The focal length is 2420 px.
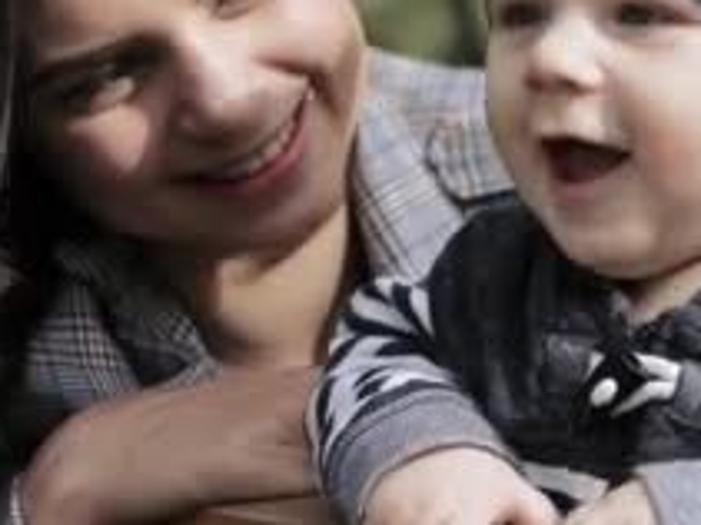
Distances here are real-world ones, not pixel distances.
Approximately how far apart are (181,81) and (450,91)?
18.1 inches

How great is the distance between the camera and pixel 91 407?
1.53m

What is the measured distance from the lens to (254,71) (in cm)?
163

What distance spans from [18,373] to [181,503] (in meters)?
0.33

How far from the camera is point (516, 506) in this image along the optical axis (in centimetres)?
110

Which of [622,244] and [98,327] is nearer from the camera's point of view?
[622,244]

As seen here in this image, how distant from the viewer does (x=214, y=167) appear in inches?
65.7

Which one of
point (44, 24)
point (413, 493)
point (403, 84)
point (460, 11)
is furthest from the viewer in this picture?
point (460, 11)

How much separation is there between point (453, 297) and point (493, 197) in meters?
0.50

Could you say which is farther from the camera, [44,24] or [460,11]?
[460,11]

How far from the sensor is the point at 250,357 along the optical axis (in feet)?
6.00

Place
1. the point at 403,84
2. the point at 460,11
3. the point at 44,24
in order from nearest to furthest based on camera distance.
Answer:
the point at 44,24, the point at 403,84, the point at 460,11

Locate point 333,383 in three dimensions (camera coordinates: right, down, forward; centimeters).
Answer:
(-1, 6, 129)

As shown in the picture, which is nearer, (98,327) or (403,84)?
(98,327)

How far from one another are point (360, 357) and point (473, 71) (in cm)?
91

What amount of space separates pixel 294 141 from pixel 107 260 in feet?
0.52

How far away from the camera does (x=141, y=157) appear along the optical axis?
164 centimetres

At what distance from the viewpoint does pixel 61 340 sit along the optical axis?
1.65m

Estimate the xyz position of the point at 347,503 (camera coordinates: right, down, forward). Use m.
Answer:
(0.00, 0.12, 1.19)

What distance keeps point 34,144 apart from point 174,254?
6.6 inches

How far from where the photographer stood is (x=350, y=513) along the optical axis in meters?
1.19

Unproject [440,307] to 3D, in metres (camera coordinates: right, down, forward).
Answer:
(0.05, 0.03, 1.35)

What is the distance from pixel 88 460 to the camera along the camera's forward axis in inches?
55.3
